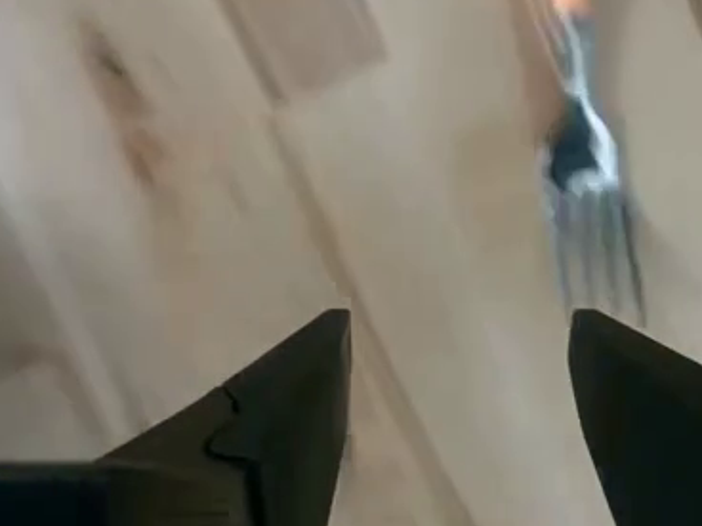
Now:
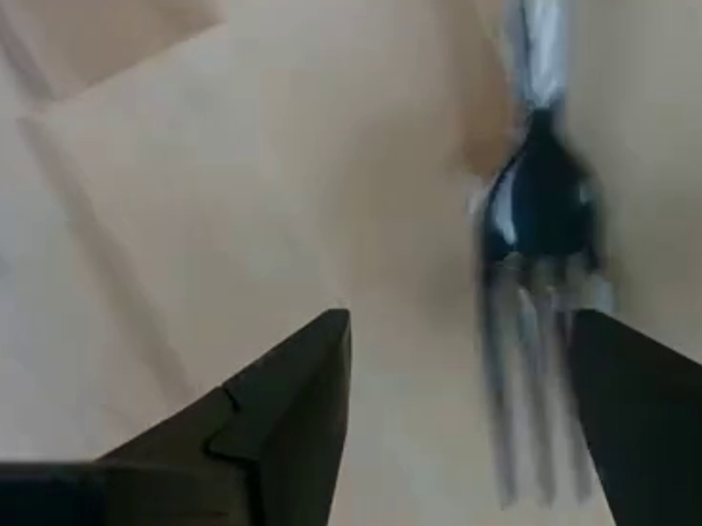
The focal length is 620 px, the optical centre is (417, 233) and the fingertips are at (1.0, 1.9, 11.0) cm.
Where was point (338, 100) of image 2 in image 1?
[457, 105]
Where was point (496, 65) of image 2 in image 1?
[553, 80]
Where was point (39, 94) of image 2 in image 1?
[274, 95]
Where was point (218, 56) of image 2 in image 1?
[386, 79]
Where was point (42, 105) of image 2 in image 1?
[277, 104]
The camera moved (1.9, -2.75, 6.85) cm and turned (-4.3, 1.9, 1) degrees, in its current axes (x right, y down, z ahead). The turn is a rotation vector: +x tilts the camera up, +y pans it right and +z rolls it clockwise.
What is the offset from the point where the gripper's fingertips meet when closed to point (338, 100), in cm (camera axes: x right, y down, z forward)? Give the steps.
In image 1: (457, 105)
Lens distortion: small
Corrected for the turn = (457, 105) rotated by (4.3, -1.9, -1) degrees = (434, 55)
Parallax in x = 434 − 338 = 96 px
Pixels from centre = 434 − 417 = 17 px
Depth = (focal length × move right − pixels from centre × move ahead) / parallax = (620 × 1.9 − 17 × 6.85) / 96 = (1178 − 116.45) / 96 = 1061.55 / 96 = 11.1 cm
Right of the camera = (x − centre x) × depth / focal length = (338 − 417) × 11.1 / 620 = -1.4 cm
Down from the camera = (y − centre y) × depth / focal length = (100 − 233) × 11.1 / 620 = -2.4 cm
From the fingertips = (right, down, depth) − fingertips = (-1.4, -2.4, 11.1) − (1.0, 1.9, 11.0) = (-2.4, -4.3, 0.1) cm
Between the fingers? no
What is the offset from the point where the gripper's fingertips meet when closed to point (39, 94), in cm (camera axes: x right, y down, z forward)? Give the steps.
In image 1: (274, 95)
Lens distortion: small
Corrected for the turn = (274, 95) rotated by (4.3, -1.9, -1) degrees = (246, 47)
Parallax in x = 246 − 39 = 207 px
Pixels from centre = 246 − 417 = -171 px
Depth = (focal length × move right − pixels from centre × move ahead) / parallax = (620 × 1.9 − (-171) × 6.85) / 207 = (1178 − (-1171.35)) / 207 = 2349.35 / 207 = 11.3 cm
Right of the camera = (x − centre x) × depth / focal length = (39 − 417) × 11.3 / 620 = -6.9 cm
Down from the camera = (y − centre y) × depth / focal length = (94 − 233) × 11.3 / 620 = -2.5 cm
From the fingertips = (right, down, depth) − fingertips = (-6.9, -2.5, 11.3) − (1.0, 1.9, 11.0) = (-7.9, -4.4, 0.3) cm
Between the fingers? no
